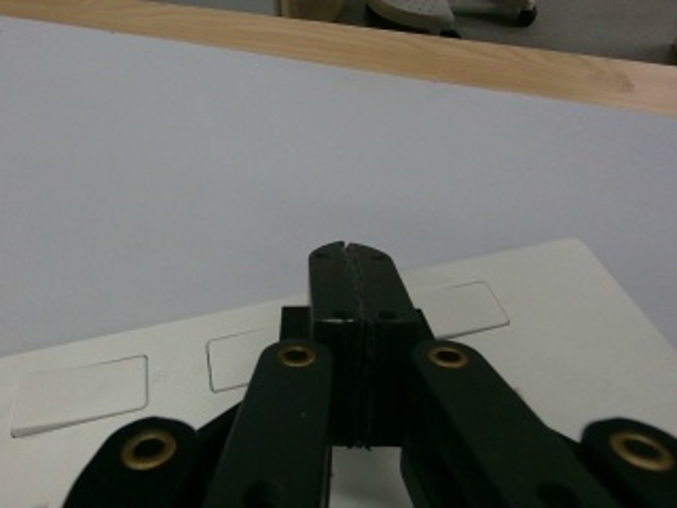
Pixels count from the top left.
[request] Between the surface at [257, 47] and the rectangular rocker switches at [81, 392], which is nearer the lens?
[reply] The rectangular rocker switches at [81, 392].
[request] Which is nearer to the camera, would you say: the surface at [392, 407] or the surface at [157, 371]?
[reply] The surface at [392, 407].
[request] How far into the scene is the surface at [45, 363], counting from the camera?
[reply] 104mm.
